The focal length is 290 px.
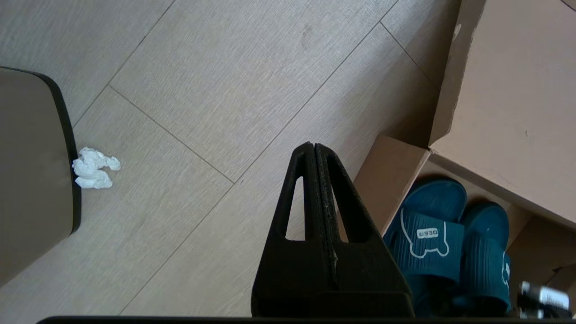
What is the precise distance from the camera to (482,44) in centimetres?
29.6

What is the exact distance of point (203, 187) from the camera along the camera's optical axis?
1.364ft

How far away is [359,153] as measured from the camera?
0.42 metres

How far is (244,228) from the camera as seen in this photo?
439mm

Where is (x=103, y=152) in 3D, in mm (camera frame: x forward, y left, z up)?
(392, 247, 18)

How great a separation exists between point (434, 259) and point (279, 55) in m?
0.34

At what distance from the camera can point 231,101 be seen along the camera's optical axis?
383 mm

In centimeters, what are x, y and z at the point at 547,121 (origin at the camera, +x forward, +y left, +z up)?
(31.9, -28.7, 4.9)

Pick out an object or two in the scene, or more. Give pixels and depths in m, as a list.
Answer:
- shoebox (504, 90): 0.302 m

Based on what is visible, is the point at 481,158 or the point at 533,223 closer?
the point at 481,158

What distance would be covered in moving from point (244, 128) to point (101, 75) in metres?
0.19

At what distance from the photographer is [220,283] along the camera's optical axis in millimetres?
465

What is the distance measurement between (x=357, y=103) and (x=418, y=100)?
0.283 ft

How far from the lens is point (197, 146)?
398 mm

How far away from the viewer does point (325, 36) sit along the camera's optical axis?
1.207 feet

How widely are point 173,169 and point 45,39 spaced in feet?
0.71

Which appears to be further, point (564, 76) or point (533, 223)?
point (533, 223)
